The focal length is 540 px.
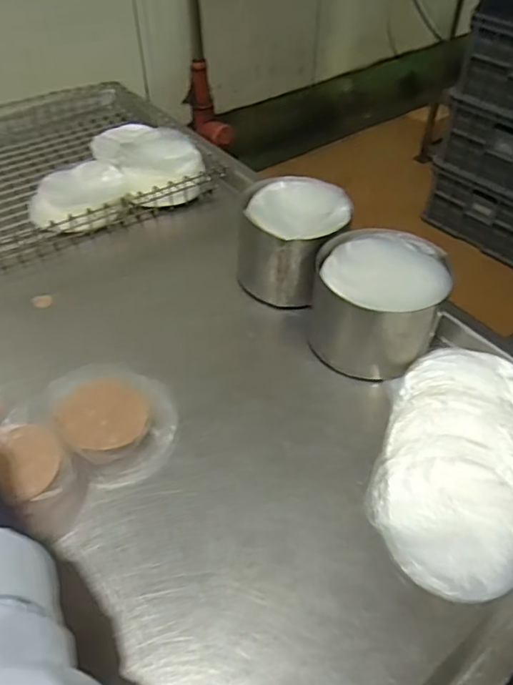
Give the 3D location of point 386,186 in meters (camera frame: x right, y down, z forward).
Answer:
(0.595, -0.713, 2.496)

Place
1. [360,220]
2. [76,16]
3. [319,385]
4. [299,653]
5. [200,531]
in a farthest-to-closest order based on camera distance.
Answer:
[360,220] → [76,16] → [319,385] → [200,531] → [299,653]

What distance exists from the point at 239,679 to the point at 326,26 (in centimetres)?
257.7

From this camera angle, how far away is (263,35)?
2.218m

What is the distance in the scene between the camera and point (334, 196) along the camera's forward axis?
66.8 cm

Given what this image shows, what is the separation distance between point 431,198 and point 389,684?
6.204ft

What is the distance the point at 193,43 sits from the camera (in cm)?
208.0

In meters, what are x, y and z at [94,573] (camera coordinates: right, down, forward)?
(-0.141, 0.202, 0.475)

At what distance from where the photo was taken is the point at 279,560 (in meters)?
0.479

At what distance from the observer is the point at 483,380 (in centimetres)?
56.7

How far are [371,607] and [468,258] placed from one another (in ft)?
5.966

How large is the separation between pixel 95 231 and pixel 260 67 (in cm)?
179.2

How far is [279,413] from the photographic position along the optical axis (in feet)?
1.910

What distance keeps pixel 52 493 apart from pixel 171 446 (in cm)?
11.6

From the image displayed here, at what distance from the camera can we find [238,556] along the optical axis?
0.481 m

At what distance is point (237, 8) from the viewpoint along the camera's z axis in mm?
2080

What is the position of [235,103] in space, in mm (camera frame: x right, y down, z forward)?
(-89, -1013, 2306)

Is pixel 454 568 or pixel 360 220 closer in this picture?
pixel 454 568

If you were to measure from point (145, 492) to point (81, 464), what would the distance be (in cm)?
6.5

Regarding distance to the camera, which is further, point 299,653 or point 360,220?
point 360,220

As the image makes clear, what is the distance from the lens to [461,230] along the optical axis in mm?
2001

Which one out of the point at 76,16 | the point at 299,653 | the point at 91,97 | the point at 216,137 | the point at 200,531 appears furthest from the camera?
the point at 216,137

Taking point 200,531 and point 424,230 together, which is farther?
point 424,230
